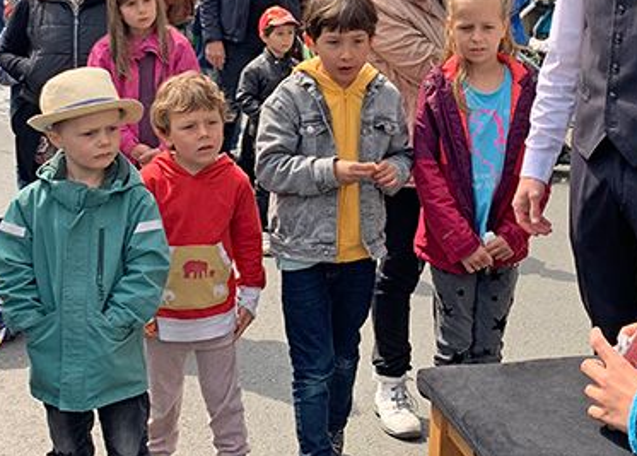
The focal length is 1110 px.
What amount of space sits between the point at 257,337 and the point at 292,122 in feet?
6.15

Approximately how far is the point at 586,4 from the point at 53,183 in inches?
65.5

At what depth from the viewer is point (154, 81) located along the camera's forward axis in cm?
508

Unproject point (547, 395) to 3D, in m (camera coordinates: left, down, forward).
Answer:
(-0.49, 0.36, 2.46)

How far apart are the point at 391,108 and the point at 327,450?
117cm

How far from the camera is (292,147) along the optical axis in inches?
148

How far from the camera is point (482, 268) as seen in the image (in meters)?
3.89

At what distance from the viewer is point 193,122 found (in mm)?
3598

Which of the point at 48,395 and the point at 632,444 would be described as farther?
the point at 48,395

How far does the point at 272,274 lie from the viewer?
253 inches

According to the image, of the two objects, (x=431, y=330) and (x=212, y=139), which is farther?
(x=431, y=330)

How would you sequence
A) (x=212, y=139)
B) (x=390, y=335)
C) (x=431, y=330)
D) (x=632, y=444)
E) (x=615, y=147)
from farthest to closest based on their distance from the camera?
1. (x=431, y=330)
2. (x=390, y=335)
3. (x=212, y=139)
4. (x=615, y=147)
5. (x=632, y=444)

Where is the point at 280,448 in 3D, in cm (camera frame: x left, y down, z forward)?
(14, 81, 420)

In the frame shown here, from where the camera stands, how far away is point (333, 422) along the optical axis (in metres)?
3.95

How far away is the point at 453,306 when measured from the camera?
13.1ft

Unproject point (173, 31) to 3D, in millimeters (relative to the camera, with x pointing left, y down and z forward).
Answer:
(695, -939, 5226)

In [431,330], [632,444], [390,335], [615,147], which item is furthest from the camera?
[431,330]

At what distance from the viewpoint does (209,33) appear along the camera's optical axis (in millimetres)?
6981

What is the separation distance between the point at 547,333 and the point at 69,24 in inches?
111

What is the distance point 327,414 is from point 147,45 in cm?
216

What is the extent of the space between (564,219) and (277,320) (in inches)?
114

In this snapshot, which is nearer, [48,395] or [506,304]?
[48,395]

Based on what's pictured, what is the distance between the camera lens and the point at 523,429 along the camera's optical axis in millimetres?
2268
